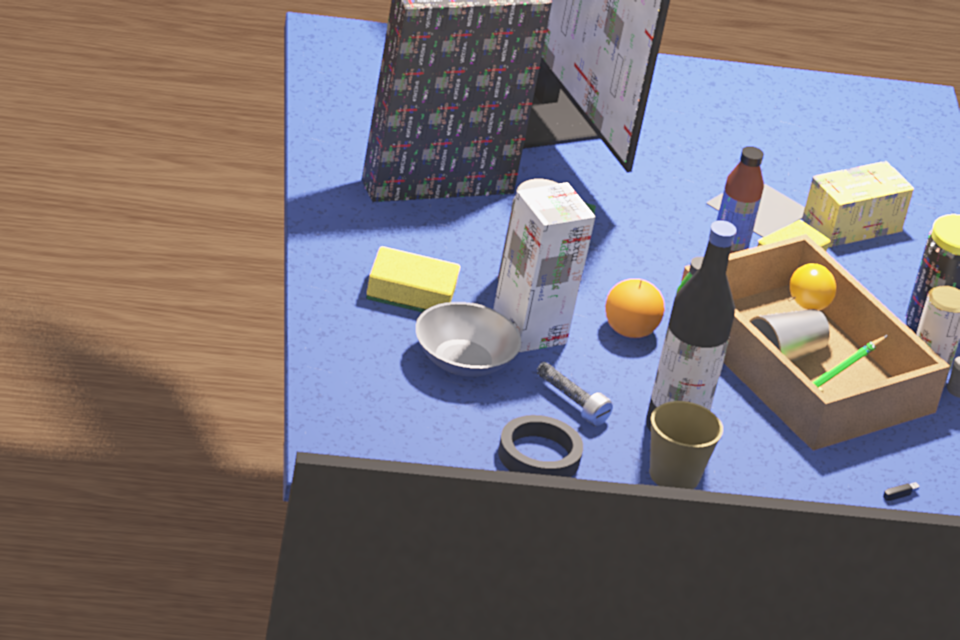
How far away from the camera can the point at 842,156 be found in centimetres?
504.0

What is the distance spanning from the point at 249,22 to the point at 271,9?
6.7cm

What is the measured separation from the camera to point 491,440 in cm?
440.8

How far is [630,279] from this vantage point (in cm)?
461.1

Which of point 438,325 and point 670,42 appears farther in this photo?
point 670,42

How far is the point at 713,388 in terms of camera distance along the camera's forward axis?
14.531ft

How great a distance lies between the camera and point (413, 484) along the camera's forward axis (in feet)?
13.380

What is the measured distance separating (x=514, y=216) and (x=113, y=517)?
50.26 inches

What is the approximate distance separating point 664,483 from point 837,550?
294mm

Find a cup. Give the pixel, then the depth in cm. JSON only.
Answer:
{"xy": [794, 332], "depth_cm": 457.5}

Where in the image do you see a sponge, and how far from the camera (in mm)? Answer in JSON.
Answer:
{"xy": [411, 280], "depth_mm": 4578}

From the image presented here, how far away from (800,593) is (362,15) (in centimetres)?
282.0

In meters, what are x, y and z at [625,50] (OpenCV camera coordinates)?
(0.190, -0.352, 4.743)

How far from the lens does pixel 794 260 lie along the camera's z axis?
15.559 feet

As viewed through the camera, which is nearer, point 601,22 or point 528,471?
point 528,471

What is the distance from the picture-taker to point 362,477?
4069 millimetres

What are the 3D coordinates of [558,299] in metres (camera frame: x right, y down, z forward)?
(0.098, -0.026, 4.532)

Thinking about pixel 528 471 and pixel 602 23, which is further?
pixel 602 23

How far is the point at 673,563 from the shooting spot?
4.165 meters
